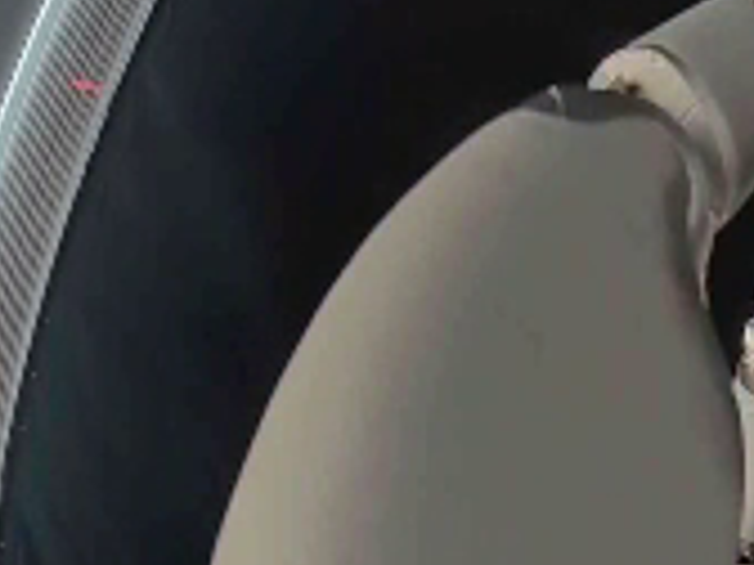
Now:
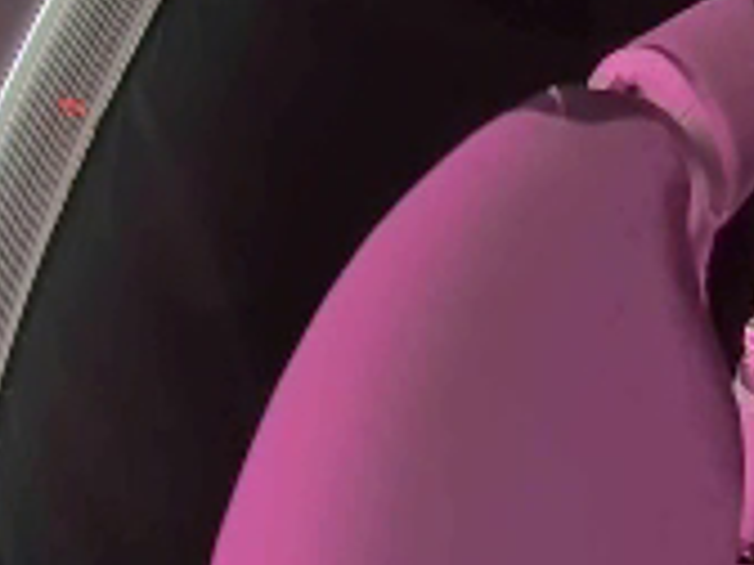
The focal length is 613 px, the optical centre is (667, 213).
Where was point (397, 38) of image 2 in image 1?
out of view
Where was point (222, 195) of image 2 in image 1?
[238, 158]
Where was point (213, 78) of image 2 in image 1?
[224, 45]
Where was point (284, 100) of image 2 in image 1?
[297, 59]
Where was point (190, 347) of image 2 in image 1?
[213, 310]
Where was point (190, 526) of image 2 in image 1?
[219, 488]
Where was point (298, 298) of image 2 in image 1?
[318, 251]
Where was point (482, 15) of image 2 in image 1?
out of view
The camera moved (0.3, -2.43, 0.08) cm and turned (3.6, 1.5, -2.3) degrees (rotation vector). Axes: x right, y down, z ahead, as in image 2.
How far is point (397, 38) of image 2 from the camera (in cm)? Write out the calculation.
In image 1: out of view, so can't triangulate
Estimated depth ≈ 86.8 cm
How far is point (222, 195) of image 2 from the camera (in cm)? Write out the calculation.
In image 1: (238, 158)
Lens distortion: too large to triangulate
Estimated depth ≈ 83.5 cm
